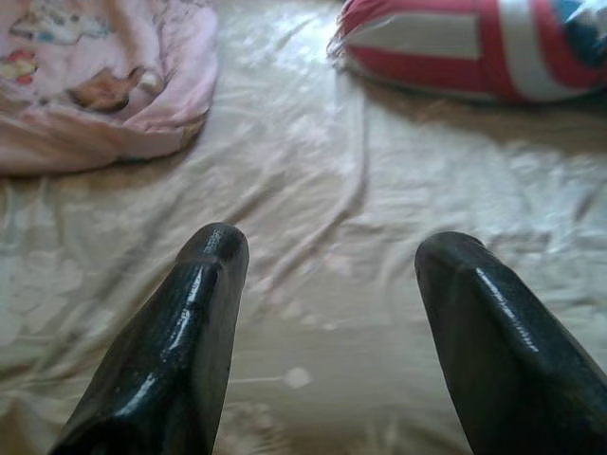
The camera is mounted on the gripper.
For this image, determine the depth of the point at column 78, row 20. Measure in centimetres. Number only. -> 81.7
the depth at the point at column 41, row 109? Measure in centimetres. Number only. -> 51.3
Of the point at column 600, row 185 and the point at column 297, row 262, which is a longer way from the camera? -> point at column 600, row 185
